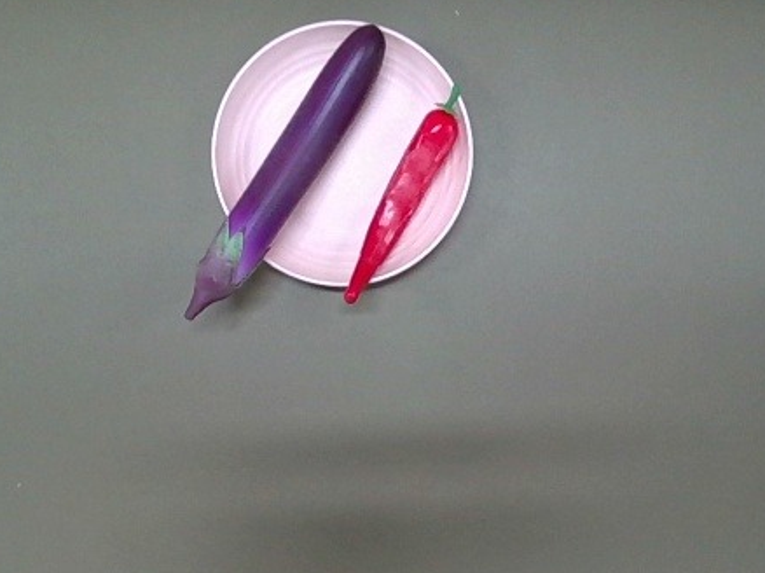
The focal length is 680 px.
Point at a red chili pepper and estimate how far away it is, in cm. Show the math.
Location: (435, 138)
Edges: (344, 296), (459, 96)
Apparent size = √((459 − 344)² + (296 − 96)²) = 231 px
Actual size ≈ 17.3 cm
Depth = focal length × actual size ÷ apparent size = 680 × 17.3 ÷ 231 = 50.9 cm
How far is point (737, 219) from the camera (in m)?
0.53
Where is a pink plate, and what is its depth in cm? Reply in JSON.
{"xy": [318, 243], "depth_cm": 53.7}
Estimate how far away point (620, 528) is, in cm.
54.8
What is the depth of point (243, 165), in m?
0.53
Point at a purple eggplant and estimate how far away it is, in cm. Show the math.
Location: (325, 112)
Edges: (195, 317), (379, 30)
Apparent size = √((379 − 195)² + (317 − 30)²) = 341 px
Actual size ≈ 24.8 cm
Depth = focal length × actual size ÷ apparent size = 680 × 24.8 ÷ 341 = 49.5 cm
